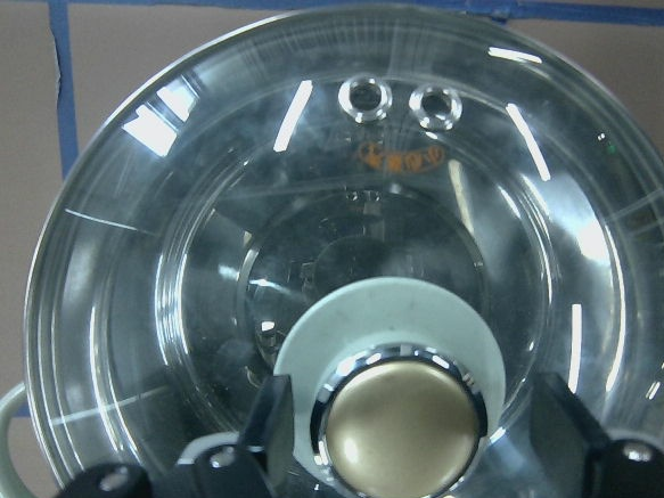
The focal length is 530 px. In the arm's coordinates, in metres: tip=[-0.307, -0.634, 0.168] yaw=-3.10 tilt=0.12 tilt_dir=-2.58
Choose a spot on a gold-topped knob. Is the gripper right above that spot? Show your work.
Gold-topped knob: at (399, 426)
Spot straight below the gripper: (412, 401)
Offset right in the image ≈ -0.008 m
Offset up in the image ≈ 0.005 m (measured in the arm's xy plane; from this camera angle, the point appears below the landing spot)
Image right, in the arm's axes = (cos(yaw), sin(yaw)) = (cos(-3.10), sin(-3.10)) = (-0.999, -0.042)
Image up, in the arm's axes = (-sin(yaw), cos(yaw)) = (0.042, -0.999)
Move = offset right × image right + offset up × image up = -0.008 × (-0.999, -0.042) + 0.005 × (0.042, -0.999) = (0.008, -0.005) m
Target = tip + move = (-0.307, -0.634) + (0.008, -0.005) = (-0.299, -0.639) m
Length of the move = √(0.008² + (-0.005)²) = 0.009 m
Lined up (within 0.02 m)? 0.009 < 0.02, so yes
